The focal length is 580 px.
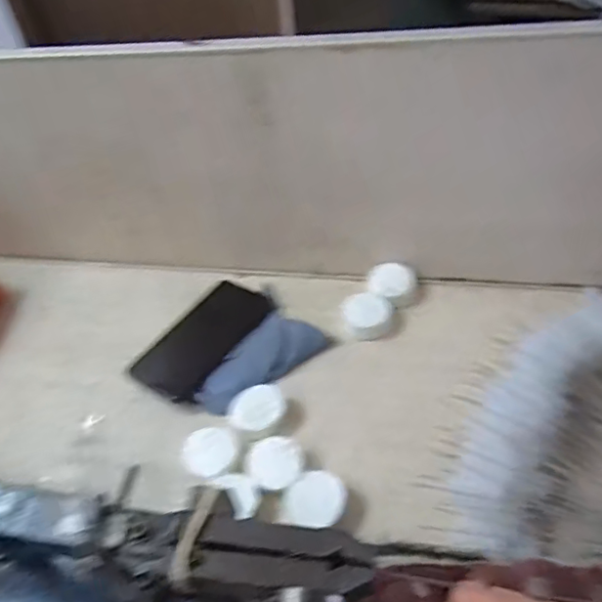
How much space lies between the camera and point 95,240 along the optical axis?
0.69 meters

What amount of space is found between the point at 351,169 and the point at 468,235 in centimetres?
14.1

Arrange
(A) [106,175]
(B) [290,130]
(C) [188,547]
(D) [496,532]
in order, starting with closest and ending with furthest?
1. (C) [188,547]
2. (D) [496,532]
3. (B) [290,130]
4. (A) [106,175]

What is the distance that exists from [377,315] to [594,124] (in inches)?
10.99

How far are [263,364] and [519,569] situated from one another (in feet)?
0.96

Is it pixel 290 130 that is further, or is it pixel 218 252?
pixel 218 252

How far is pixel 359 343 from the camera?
0.59 metres

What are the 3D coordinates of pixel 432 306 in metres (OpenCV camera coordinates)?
(0.139, 0.006, 0.613)

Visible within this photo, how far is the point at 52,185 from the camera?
2.190ft

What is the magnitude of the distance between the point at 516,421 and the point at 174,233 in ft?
1.34

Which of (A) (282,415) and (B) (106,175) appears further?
(B) (106,175)

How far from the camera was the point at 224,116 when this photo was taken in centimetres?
56.6

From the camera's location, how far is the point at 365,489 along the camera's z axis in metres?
0.49

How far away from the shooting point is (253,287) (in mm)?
667

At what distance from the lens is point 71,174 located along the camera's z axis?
654mm

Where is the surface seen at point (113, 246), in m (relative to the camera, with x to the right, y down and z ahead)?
(-0.222, -0.064, 0.689)

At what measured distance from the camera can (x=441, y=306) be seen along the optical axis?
0.61 metres

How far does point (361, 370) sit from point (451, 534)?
17.7 centimetres

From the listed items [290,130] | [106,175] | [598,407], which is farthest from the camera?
[106,175]

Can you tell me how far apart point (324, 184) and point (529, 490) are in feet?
1.11

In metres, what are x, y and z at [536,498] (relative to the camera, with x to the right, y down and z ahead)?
(0.184, 0.155, 0.453)

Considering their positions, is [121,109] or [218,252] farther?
[218,252]

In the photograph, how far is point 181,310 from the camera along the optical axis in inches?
25.68
